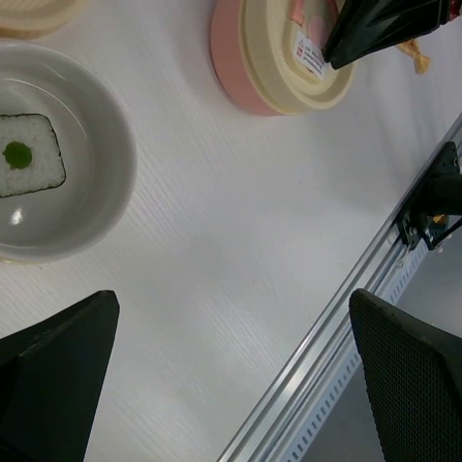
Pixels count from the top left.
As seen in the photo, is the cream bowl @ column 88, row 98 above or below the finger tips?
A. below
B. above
B

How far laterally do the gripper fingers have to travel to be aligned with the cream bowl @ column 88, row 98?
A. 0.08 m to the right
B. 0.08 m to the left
B

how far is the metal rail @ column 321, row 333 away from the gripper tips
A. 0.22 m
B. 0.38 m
B

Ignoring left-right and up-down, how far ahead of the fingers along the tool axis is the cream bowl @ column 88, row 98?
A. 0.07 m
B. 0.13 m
B

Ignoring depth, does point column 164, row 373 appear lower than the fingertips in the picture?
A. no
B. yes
B

